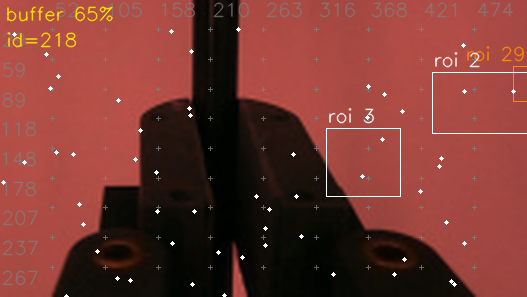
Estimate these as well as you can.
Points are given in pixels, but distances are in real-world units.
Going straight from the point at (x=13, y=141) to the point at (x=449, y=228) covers 148 millimetres.
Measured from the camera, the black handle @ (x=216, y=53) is 101 millimetres away.
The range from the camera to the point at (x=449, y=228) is 204 millimetres.
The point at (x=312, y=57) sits 236 millimetres from the camera.
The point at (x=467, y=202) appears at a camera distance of 208 millimetres.
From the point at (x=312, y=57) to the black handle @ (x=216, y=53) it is 138 millimetres.
